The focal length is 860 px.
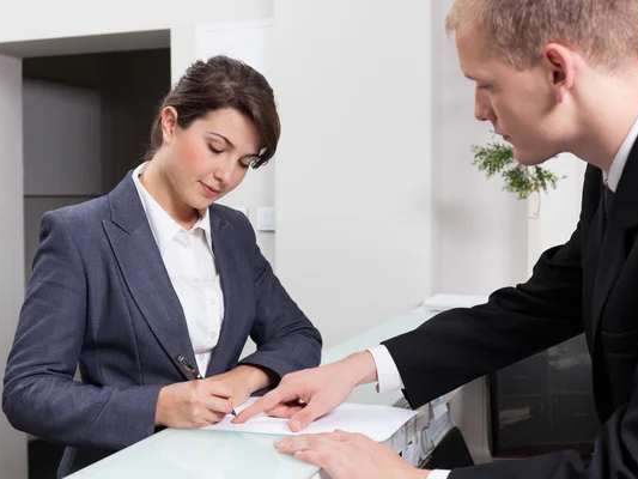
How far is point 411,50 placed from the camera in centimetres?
329

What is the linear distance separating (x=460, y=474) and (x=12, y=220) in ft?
12.2

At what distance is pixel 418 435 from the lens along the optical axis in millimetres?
1755

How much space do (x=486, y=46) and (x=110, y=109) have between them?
522cm

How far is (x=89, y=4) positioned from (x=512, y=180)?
6.68 feet

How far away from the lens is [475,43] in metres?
1.16

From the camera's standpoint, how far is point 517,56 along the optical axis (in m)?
1.12

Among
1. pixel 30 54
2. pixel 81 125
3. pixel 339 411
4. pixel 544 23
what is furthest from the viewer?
pixel 81 125

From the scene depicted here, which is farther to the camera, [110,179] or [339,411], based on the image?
[110,179]

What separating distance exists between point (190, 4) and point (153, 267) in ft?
7.77

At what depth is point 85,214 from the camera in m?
1.60

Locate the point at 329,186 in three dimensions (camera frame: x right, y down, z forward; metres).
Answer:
(0.04, -0.21, 3.40)

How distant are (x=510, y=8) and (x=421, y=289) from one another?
2.29m

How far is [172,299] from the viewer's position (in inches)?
63.5

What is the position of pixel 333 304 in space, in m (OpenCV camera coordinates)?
(0.06, 0.26, 3.43)

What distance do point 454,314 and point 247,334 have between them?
17.5 inches

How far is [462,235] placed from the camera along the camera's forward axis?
3.57 metres

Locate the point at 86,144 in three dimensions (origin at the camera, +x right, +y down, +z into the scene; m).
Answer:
(-1.58, -0.65, 5.83)

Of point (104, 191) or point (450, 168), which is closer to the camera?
point (450, 168)

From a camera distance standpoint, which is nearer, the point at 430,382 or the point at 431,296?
the point at 430,382

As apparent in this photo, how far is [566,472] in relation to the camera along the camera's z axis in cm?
105

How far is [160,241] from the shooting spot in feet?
5.56

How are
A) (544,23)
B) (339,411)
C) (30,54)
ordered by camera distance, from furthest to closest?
(30,54) > (339,411) > (544,23)
